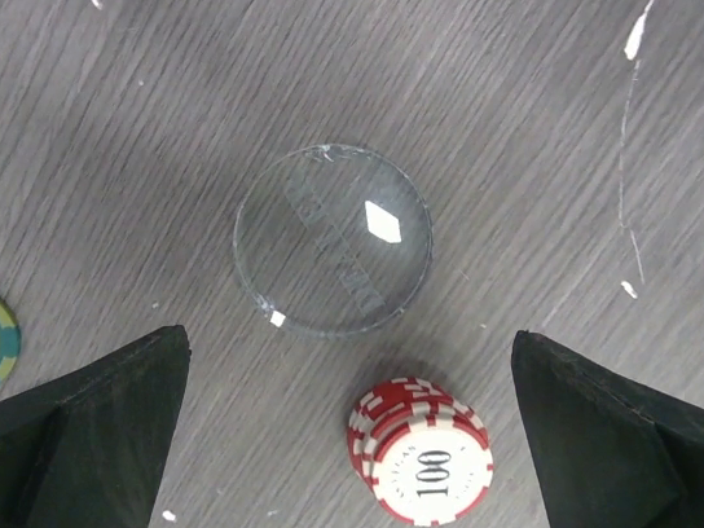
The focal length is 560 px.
- depth of the point at (356, 506) relative to the point at (43, 276), how much more
(in millimetres)
= 33
- Give me the depth of the point at (23, 214). (in millimetres)
= 173
- Tell me the distance from the camera to the point at (99, 201). (in millimetres)
= 174
